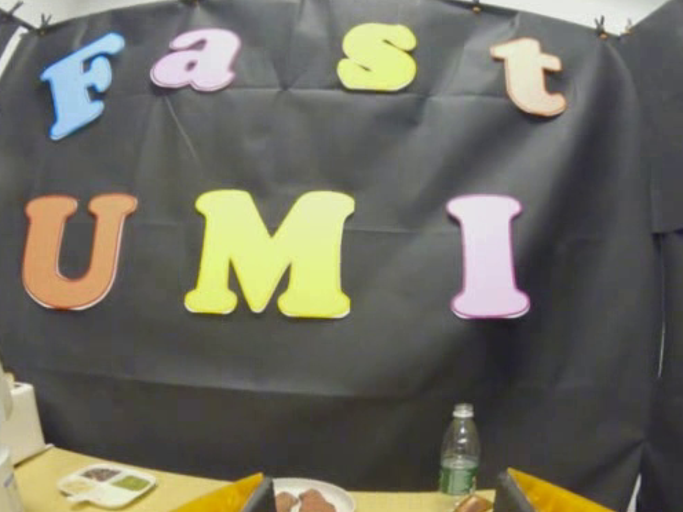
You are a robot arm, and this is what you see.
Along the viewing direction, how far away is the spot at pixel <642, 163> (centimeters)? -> 91.2
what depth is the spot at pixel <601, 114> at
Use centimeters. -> 94.7
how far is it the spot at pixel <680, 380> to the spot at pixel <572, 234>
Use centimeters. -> 46.4
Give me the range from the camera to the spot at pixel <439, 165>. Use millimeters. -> 947
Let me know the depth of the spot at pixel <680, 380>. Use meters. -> 0.731
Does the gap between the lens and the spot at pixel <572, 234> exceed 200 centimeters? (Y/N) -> N
